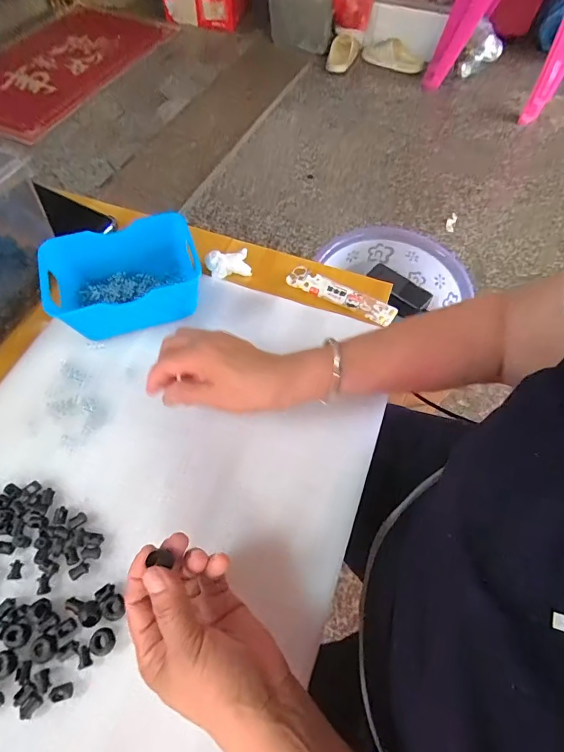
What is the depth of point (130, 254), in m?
0.41
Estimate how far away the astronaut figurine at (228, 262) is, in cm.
49.6
